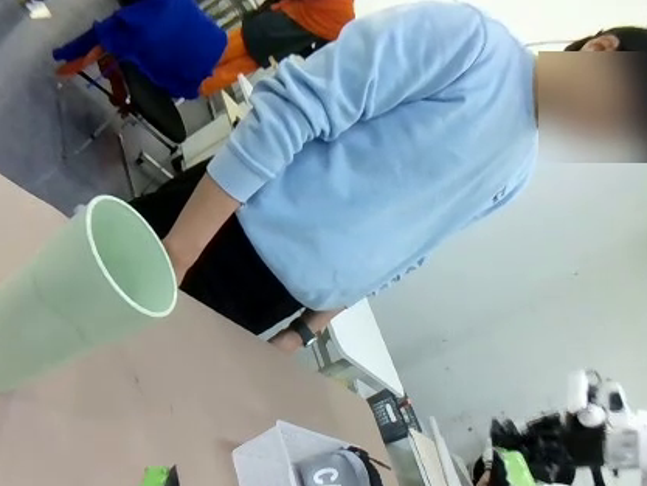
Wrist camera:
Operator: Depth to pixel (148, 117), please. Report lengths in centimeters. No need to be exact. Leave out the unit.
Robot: 227
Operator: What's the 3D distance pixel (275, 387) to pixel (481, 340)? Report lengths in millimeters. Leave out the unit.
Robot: 3212
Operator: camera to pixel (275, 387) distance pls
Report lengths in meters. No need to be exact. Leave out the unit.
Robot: 0.85
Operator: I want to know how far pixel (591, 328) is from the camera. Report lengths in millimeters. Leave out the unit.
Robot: 3489
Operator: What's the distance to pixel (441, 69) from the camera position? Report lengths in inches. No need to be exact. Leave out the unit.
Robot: 30
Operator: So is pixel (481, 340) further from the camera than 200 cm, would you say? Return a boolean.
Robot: true
